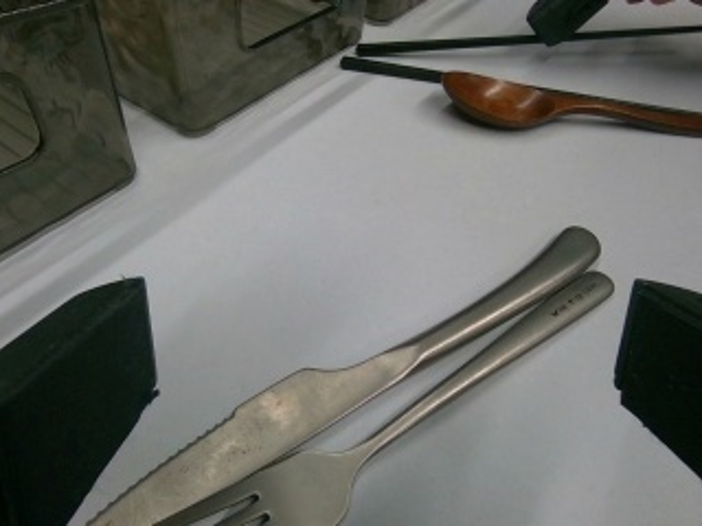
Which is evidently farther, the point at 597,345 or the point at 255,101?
the point at 255,101

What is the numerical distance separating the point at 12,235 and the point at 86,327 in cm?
14.1

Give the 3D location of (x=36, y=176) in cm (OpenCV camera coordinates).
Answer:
(-11.5, -3.2, 17.0)

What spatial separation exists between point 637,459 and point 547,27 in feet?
0.829

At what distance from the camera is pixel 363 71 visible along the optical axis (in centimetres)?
28.5

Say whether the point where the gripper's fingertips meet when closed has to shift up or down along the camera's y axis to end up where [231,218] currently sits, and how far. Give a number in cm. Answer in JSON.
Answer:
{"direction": "up", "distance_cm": 2.6}

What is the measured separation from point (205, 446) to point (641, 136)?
27.6cm

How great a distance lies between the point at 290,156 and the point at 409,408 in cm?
13.2

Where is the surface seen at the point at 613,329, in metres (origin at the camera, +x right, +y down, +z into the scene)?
(0.100, 0.025, 0.182)

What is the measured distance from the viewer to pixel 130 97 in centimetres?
23.8

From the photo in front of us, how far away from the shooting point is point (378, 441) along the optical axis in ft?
0.475

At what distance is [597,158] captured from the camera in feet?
0.831

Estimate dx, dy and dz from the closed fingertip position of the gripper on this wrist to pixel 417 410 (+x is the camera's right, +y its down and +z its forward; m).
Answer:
(0.014, 0.040, 0.038)

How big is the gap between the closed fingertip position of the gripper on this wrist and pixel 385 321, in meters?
0.062

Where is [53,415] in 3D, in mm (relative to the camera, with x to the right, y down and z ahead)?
(-38, 20, 60)

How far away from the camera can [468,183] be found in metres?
0.229

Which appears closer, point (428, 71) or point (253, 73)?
point (253, 73)

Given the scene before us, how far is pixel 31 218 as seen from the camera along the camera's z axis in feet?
0.577

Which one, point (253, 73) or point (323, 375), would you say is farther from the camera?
point (253, 73)

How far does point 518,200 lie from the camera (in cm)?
22.5

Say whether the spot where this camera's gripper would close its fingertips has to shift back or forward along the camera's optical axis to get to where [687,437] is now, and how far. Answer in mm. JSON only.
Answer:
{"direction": "back", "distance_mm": 39}

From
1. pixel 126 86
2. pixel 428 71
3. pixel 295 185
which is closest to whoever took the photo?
pixel 295 185

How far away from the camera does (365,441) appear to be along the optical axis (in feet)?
0.475

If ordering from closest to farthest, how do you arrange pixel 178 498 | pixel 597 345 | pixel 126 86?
pixel 178 498 → pixel 597 345 → pixel 126 86

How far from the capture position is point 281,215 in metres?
0.202

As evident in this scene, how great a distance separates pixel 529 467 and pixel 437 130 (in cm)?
17.2
